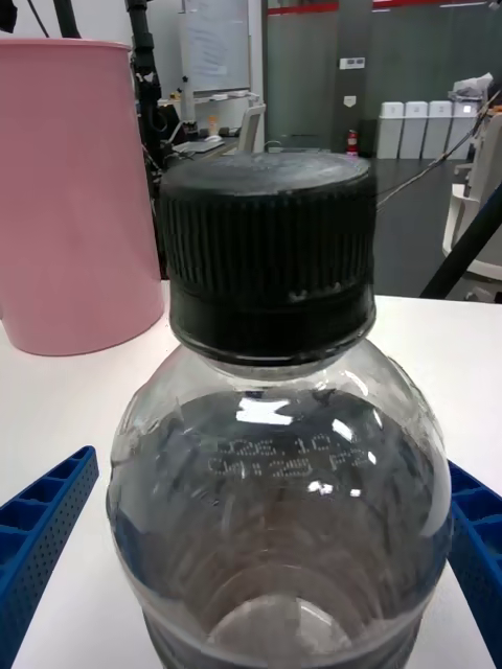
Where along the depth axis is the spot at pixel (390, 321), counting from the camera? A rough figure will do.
38 cm from the camera.
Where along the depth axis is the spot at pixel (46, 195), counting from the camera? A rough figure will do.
28 cm from the camera.
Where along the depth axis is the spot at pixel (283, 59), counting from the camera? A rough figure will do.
571 cm from the camera.
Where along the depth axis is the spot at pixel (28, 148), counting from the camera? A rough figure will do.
26 cm from the camera.
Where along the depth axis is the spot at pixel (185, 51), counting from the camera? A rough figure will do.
283 cm from the camera.
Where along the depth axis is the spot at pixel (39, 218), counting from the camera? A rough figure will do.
29 cm from the camera.
